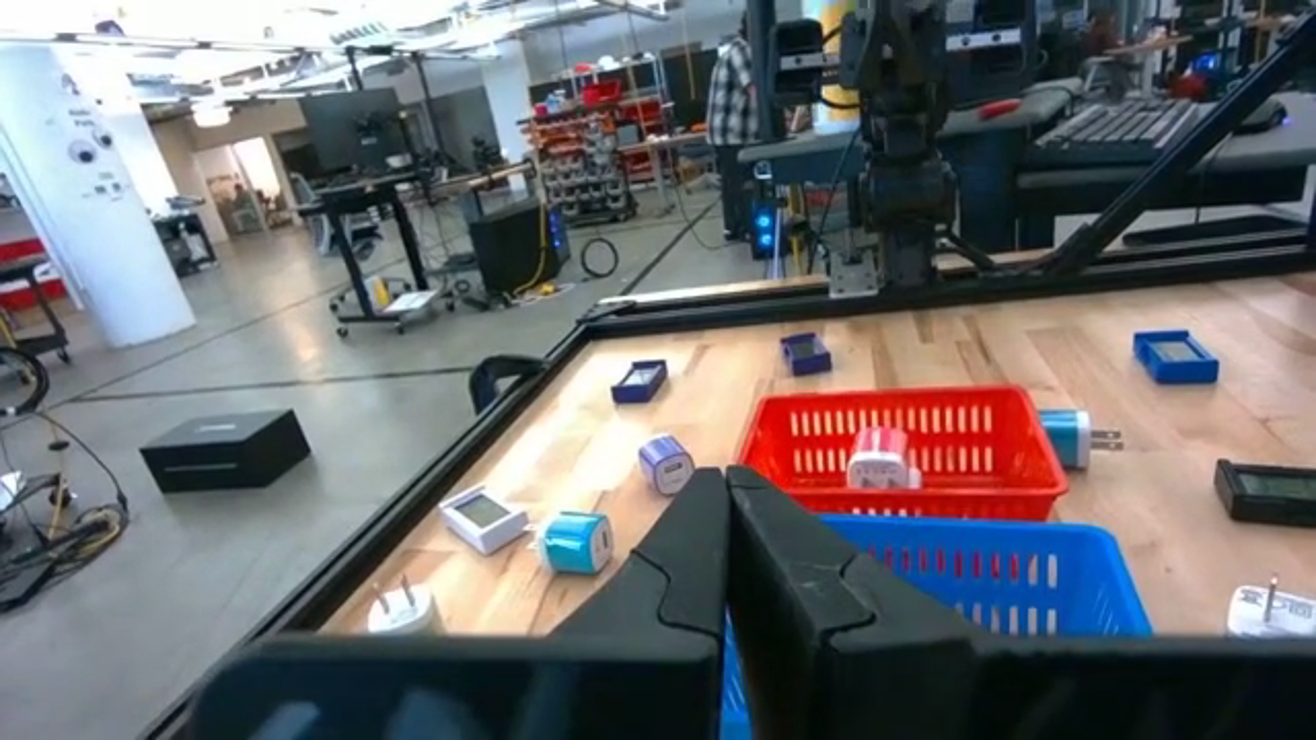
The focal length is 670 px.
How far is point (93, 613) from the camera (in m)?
1.931
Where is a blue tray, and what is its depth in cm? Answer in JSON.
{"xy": [1039, 584], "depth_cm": 26.9}
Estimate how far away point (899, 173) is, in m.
0.629
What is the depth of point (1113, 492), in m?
0.364
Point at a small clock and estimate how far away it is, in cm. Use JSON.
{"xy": [482, 521], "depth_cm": 43.2}
